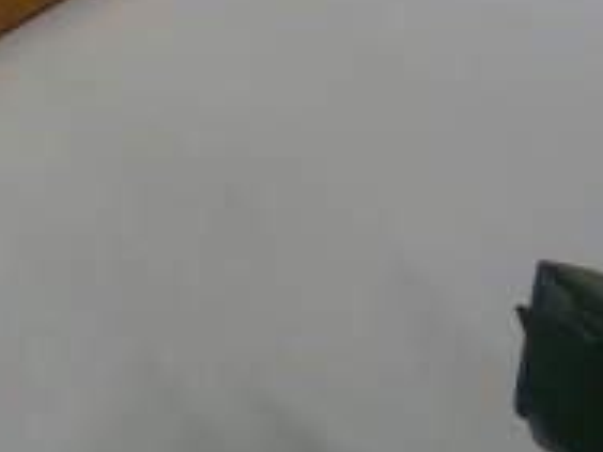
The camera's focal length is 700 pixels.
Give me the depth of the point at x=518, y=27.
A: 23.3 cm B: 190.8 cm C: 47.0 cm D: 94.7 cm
A: 23.3 cm
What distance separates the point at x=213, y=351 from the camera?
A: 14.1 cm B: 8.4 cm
A: 14.1 cm
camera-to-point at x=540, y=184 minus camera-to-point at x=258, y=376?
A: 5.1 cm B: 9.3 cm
A: 5.1 cm
